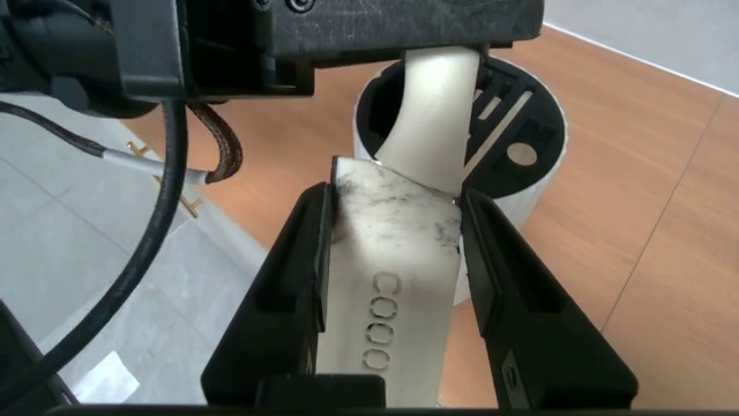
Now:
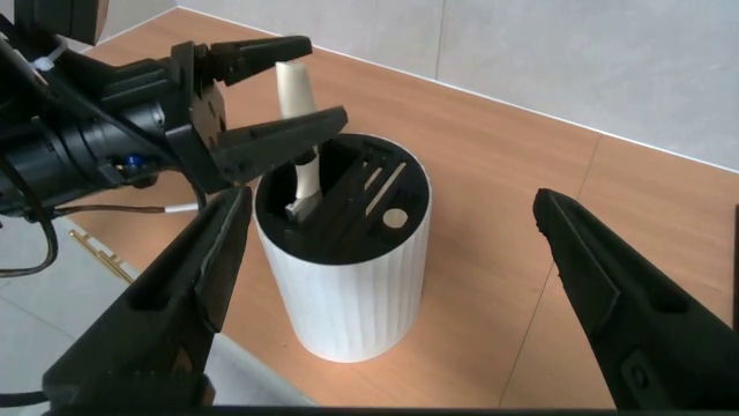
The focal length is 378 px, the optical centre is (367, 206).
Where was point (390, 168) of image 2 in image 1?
[513, 96]
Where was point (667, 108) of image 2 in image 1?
out of view
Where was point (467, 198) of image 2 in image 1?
hidden
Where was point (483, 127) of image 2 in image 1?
[579, 73]
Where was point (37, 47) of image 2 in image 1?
out of view
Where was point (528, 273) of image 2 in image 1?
[620, 242]
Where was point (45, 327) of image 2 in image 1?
[99, 236]
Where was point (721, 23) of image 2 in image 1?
out of view
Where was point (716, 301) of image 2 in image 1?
out of view
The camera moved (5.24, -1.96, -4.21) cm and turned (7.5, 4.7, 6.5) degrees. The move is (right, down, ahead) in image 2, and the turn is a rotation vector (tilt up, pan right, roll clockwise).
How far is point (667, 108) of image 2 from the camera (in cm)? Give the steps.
In image 1: out of view, so can't triangulate
Depth ≈ 58.1 cm
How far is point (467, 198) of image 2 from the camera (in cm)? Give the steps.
In image 1: hidden, so can't triangulate
Depth ≈ 57.4 cm
